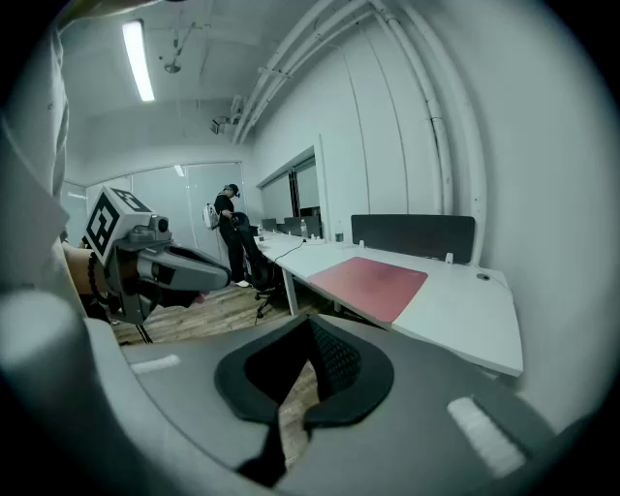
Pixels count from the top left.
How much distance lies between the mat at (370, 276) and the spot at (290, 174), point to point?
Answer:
2.00 metres
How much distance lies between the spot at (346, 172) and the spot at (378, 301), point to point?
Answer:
1.08 metres
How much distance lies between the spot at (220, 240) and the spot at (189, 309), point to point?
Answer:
1.52 metres
